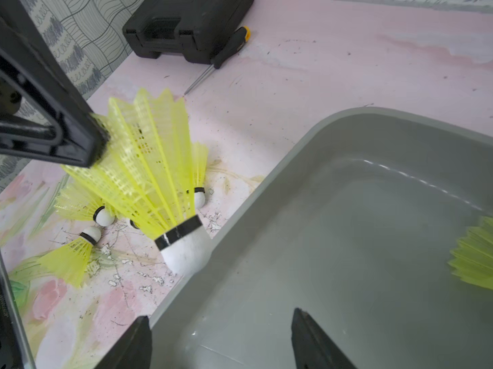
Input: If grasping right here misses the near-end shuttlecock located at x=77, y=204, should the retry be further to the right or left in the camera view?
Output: left
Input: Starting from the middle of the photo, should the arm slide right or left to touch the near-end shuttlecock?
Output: left
